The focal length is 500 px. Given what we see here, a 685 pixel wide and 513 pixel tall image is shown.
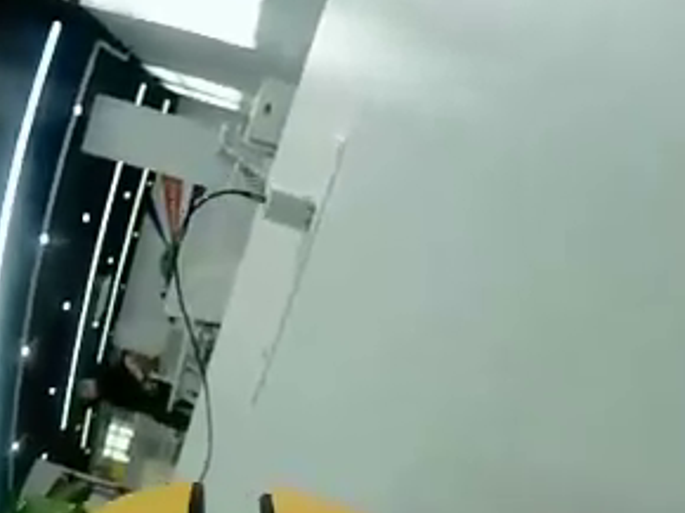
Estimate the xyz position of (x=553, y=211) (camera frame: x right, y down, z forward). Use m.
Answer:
(0.071, -0.015, 0.157)

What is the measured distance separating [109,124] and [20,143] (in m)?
1.57

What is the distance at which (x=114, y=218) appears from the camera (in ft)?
16.74

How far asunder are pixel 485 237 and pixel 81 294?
563.1 cm

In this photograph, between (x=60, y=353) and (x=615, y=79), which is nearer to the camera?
(x=615, y=79)

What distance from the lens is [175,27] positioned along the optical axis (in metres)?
3.81

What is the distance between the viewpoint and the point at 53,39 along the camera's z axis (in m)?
3.44

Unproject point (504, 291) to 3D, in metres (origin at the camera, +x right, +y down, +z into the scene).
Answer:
(0.059, 0.013, 0.173)

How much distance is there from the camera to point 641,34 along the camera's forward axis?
0.12 metres

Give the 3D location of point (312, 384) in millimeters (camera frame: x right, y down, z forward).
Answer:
(-20, 93, 355)

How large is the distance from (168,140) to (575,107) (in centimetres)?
536.5

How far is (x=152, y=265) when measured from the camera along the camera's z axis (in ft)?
16.91

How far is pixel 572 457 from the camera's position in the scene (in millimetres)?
116

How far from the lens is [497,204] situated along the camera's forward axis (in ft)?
0.64

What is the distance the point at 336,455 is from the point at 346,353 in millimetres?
67

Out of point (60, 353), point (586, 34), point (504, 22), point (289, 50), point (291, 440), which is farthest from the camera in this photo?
point (60, 353)

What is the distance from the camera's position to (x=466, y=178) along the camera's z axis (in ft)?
0.73

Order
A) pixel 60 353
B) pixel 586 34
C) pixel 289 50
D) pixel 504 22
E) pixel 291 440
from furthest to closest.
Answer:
pixel 60 353
pixel 289 50
pixel 291 440
pixel 504 22
pixel 586 34

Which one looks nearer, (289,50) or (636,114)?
(636,114)

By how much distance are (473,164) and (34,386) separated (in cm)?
590.0

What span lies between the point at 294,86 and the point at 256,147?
491 mm

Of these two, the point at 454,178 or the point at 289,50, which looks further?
the point at 289,50

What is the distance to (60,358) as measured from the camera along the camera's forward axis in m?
4.92
